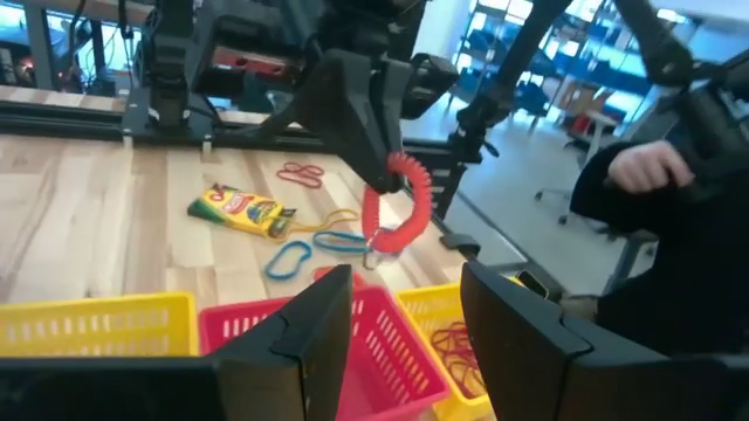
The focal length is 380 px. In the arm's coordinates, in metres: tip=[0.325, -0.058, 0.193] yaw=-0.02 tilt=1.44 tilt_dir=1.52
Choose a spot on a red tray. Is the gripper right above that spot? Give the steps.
Red tray: pixel (386, 344)
Where the gripper would land: below the picture
Gap right in the picture ≈ 0.036 m
Gap up in the picture ≈ 0.145 m
Picture right, in the arm's axes = (cos(yaw), sin(yaw)) = (cos(-0.02), sin(-0.02)) = (1.000, -0.020)
Picture up, in the arm's axes = (-sin(yaw), cos(yaw)) = (0.020, 1.000)
Move = gap right · picture right + gap up · picture up = 0.036 · (1.000, -0.020) + 0.145 · (0.020, 1.000) = (0.039, 0.144) m
Target = tip + move = (0.325, -0.058) + (0.039, 0.144) = (0.364, 0.086) m
Length of the move = √(0.039² + 0.144²) = 0.149 m
Lined up (within 0.02 m)? 0.149 ≥ 0.02, so no
